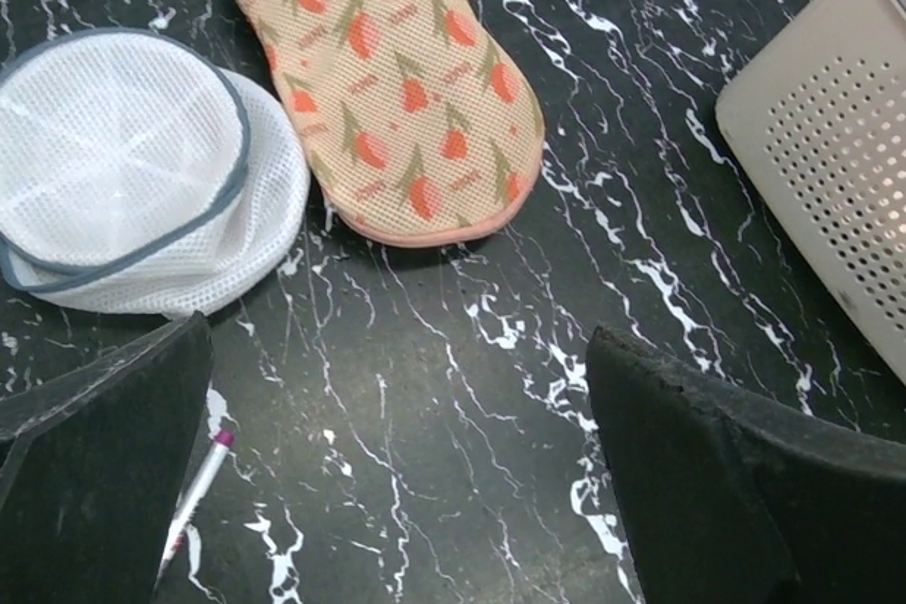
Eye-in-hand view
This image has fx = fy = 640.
Compute the lateral displacement of the laundry bag located at (x=144, y=179) from the center of the fingertips. 6.2 inches to the left
Do you know how far the fingertips are from the cream laundry basket located at (x=878, y=109)? 15.7 inches
how far do the fingers have to go forward to get to the laundry bag located at (x=144, y=179) 7.9 inches
